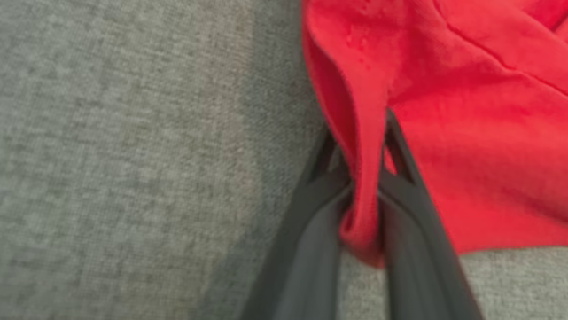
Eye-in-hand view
Give an estimate of the distance between the spot at pixel <143, 84> and the spot at pixel <559, 231>. Measure in metres. Round it.
Answer:
0.12
Give an estimate of the distance between the spot at pixel <447, 114> and the spot at pixel <458, 144>. Measure in metres. Round it.
Answer:
0.01
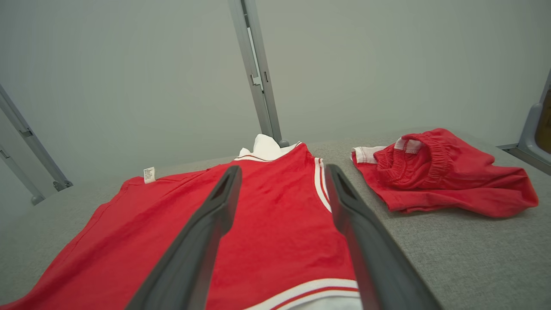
Give an estimate of the distance between the spot at pixel <47, 183> and the spot at pixel <414, 59>. Measure in metres. Round it.
Answer:
1.42
Give an estimate of the distance between the spot at pixel <453, 296> and the spot at pixel <55, 231>. Measure in metres. Round it.
Answer:
0.56
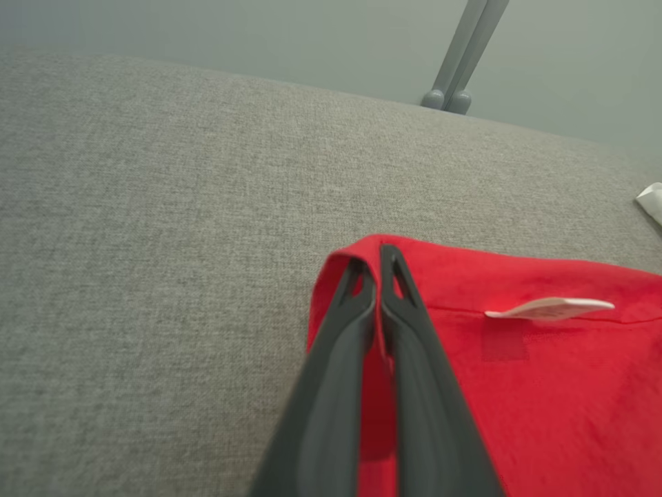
Give an estimate of the distance between the spot at pixel <522, 170> and the spot at pixel <538, 355>. Measure in metres. Round it.
Answer:
0.13
Give an estimate of the distance between the spot at pixel <27, 306> and the spot at pixel <196, 58>. Measure in metres. Round it.
Answer:
0.43
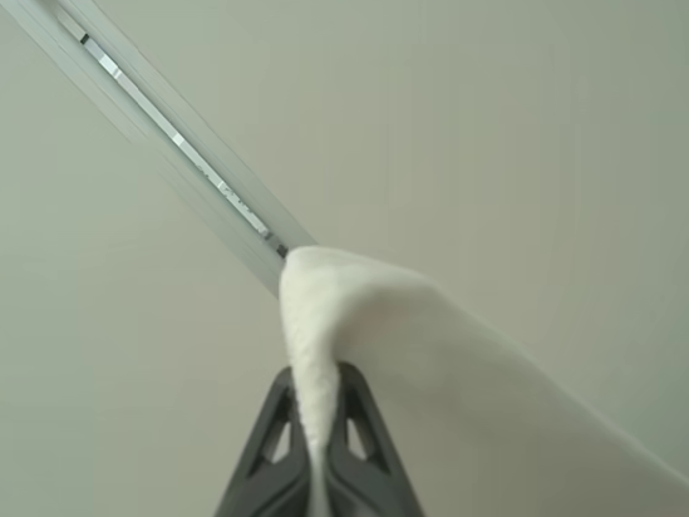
Give an estimate of the distance between the spot at pixel <240, 313> and the spot at pixel <618, 149>. Measure in metres. Round it.
Answer:
0.39
Give an estimate of the distance between the spot at pixel <592, 111> and the spot at pixel <196, 134>. Measure in metres. Round it.
Answer:
0.37
